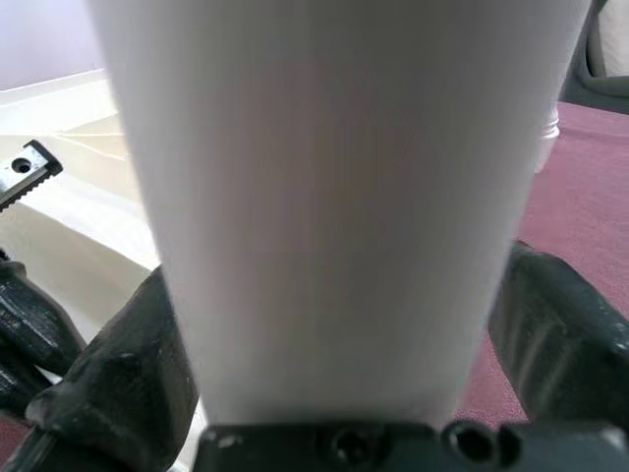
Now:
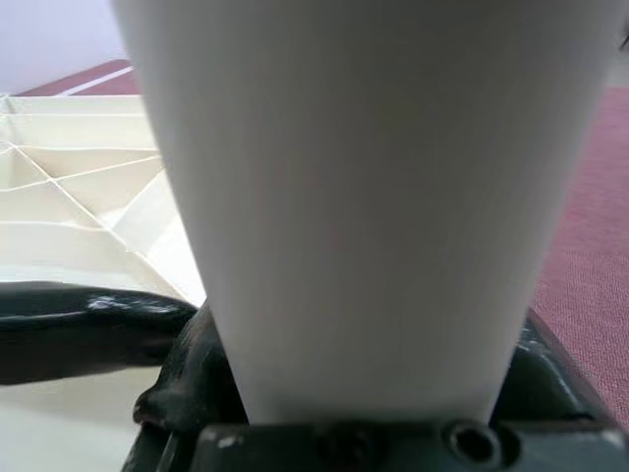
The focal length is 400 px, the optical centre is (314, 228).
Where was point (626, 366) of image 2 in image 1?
out of view
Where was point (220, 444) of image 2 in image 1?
on the gripper
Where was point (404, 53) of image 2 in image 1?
out of view
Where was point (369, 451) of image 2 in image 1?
on the gripper
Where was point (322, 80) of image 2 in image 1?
out of view
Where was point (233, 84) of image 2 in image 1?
out of view
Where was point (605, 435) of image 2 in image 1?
on the gripper
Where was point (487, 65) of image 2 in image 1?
out of view
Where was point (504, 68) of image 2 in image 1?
out of view
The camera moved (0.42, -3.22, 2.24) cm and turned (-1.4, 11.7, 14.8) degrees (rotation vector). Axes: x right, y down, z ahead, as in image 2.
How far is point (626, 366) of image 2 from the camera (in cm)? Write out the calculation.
Match in image 1: out of view, so can't triangulate
Estimated depth ≈ 16.6 cm
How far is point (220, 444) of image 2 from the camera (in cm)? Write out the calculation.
Match in image 1: it moves with the camera, so can't triangulate
Estimated depth ≈ 5.6 cm
